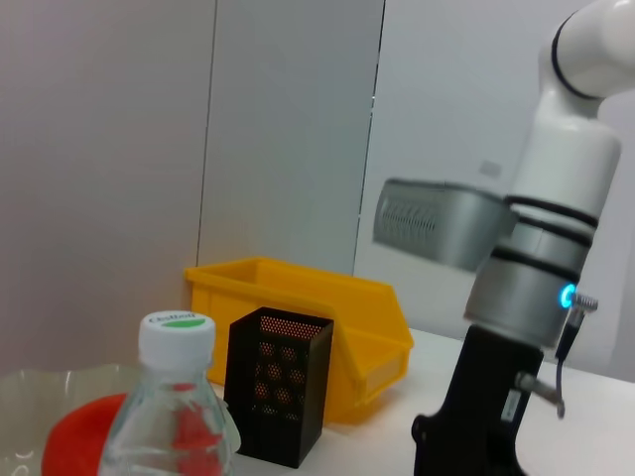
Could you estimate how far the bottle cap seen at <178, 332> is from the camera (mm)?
247 mm
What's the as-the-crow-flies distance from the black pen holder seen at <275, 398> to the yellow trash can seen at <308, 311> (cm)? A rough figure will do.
10 cm
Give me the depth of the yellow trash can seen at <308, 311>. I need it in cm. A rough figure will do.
57 cm
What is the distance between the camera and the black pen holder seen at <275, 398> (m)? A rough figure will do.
0.50 m
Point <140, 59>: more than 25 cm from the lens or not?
yes
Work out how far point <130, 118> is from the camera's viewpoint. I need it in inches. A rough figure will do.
21 in
